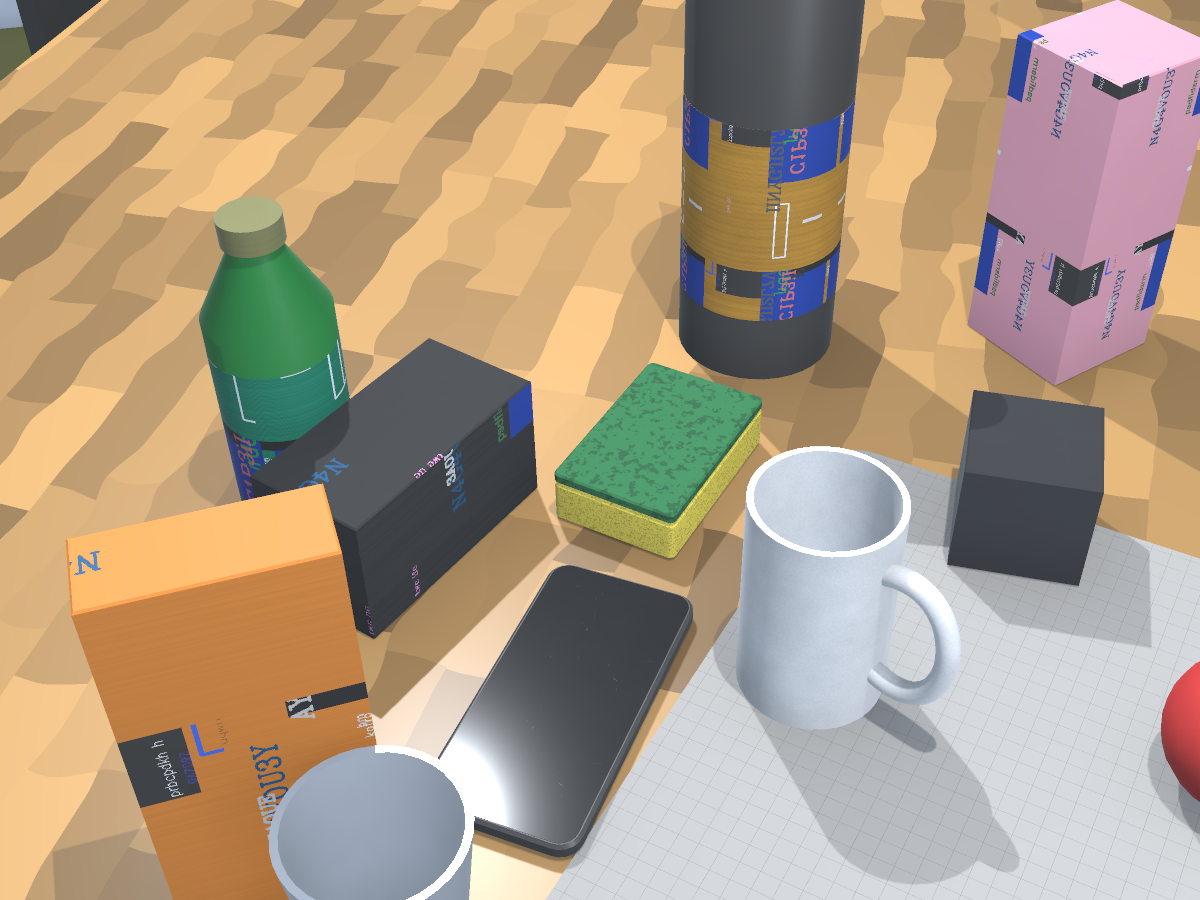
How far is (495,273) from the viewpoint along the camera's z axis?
0.926 meters

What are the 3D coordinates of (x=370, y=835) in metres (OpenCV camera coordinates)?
(-0.085, 0.142, 0.557)

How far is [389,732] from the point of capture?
2.157 feet

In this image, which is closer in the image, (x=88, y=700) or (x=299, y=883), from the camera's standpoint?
(x=299, y=883)

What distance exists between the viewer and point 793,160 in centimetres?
75.2

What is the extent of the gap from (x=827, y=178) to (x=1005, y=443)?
6.65 inches

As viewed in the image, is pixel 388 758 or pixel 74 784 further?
pixel 74 784

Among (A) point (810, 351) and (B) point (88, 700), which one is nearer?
(B) point (88, 700)

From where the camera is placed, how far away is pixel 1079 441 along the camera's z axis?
0.700m

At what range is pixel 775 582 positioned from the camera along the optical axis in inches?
23.84

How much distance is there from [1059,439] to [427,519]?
296mm

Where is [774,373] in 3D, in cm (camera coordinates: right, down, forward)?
(9.7, -4.3, 84.0)

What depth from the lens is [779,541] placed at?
0.591m

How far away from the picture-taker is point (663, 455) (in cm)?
74.7

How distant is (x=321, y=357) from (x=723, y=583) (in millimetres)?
217

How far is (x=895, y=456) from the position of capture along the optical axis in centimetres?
79.0

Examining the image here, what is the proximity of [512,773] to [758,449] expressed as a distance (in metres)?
0.247
